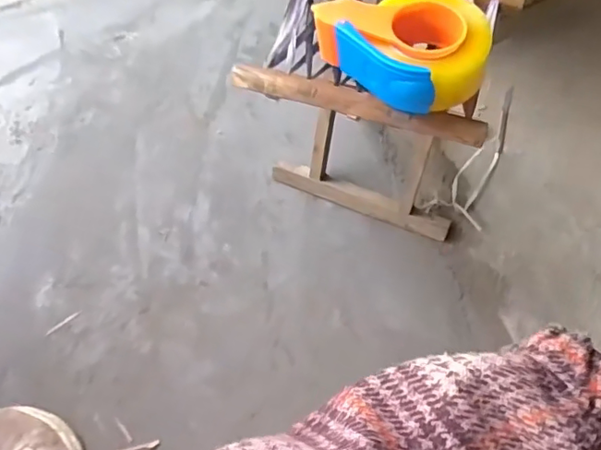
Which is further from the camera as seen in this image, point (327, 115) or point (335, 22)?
point (327, 115)

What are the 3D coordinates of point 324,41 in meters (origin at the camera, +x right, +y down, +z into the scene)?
(0.029, -0.193, 0.600)

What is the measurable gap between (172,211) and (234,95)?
8.47 inches

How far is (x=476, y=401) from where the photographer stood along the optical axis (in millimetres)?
230

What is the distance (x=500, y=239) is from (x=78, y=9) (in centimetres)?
81.9

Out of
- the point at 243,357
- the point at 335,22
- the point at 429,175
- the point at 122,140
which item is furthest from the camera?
the point at 122,140

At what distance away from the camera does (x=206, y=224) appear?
0.87 m

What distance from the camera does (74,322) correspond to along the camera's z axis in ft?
2.71

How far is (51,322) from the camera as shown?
82.5 centimetres

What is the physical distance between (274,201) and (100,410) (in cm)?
36.5

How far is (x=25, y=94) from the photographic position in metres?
1.00

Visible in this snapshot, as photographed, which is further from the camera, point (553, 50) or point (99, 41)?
point (99, 41)

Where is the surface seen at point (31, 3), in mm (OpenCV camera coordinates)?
(-462, -389, 1090)

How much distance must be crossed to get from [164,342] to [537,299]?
0.53 meters

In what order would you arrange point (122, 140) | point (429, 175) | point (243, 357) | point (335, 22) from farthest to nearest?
1. point (122, 140)
2. point (429, 175)
3. point (243, 357)
4. point (335, 22)

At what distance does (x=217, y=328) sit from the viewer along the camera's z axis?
77.4 cm

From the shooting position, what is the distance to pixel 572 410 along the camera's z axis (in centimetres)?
21.9

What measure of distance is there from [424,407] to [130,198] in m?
0.73

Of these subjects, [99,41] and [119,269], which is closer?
[119,269]

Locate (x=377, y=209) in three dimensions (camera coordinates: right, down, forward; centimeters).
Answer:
(11.7, -2.2, 82.4)

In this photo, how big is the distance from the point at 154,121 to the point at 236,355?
413mm

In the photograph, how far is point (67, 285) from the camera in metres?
0.83

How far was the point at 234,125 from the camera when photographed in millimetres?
909
